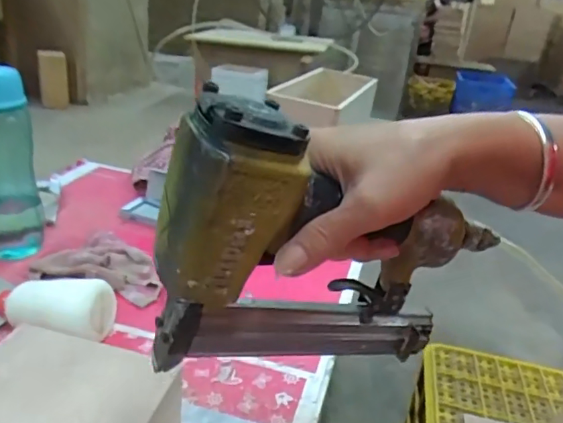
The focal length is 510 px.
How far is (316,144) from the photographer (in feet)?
0.940

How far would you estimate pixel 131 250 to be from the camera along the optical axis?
644 mm

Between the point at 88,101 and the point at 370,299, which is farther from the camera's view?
the point at 88,101

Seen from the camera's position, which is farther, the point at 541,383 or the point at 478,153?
the point at 541,383

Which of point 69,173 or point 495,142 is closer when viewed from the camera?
point 495,142

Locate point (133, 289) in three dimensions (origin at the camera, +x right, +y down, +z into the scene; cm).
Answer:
(-17.7, 9.3, 60.9)

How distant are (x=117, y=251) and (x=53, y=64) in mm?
822

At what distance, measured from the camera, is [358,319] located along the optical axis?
362 mm

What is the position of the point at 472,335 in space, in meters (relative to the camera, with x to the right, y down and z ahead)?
(0.682, 0.442, 1.839)

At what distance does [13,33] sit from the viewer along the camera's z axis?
1.231 m

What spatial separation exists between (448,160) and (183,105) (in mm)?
1226

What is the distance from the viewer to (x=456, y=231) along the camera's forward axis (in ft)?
1.090

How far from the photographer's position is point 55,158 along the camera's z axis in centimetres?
115.8

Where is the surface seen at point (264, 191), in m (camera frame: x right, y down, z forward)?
(-0.008, -0.009, 0.245)

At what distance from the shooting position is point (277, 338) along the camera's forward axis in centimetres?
33.2

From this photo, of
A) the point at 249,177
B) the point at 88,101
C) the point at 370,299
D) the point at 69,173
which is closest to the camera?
the point at 249,177

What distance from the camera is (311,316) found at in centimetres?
34.1

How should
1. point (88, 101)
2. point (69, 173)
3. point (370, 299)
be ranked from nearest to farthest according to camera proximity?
point (370, 299)
point (69, 173)
point (88, 101)

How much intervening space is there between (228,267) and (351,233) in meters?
0.068

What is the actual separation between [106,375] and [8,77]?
41.4 centimetres

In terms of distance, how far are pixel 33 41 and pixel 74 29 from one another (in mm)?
103

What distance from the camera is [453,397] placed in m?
1.046

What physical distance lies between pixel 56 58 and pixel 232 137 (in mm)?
1204
